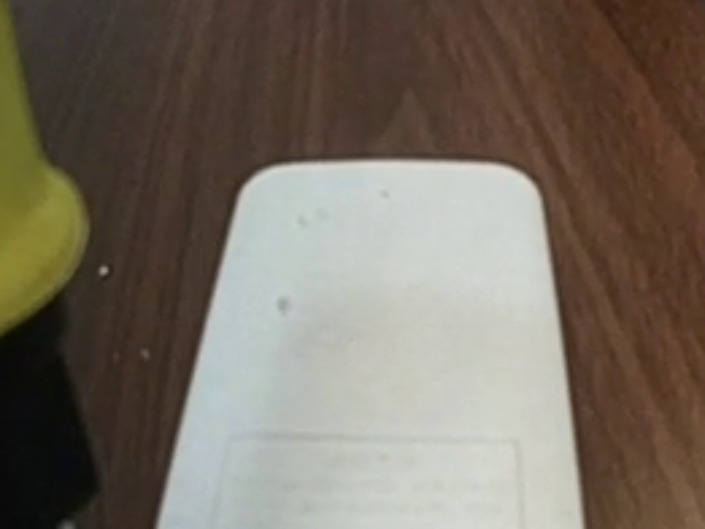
How far away does pixel <149, 414> sit from the point where this was shot? (Unit: centimeters) A rough figure will do. Roughly 16 cm.
What's the range from the camera to pixel <290, 76>? (Unit: centimeters) A rough figure will do. 23 cm or so.
I want to know how far pixel <668, 468> is from the camera. (Unit: centimeters) A rough figure will do. Somewhere near 13 cm.
